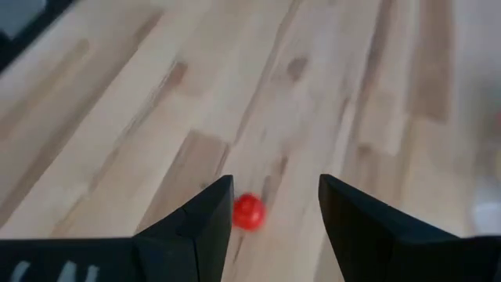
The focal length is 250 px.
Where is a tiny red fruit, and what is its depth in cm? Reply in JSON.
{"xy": [250, 211], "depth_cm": 18.7}
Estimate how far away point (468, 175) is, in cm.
23.3
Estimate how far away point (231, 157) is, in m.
0.22
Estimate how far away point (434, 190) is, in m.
0.23
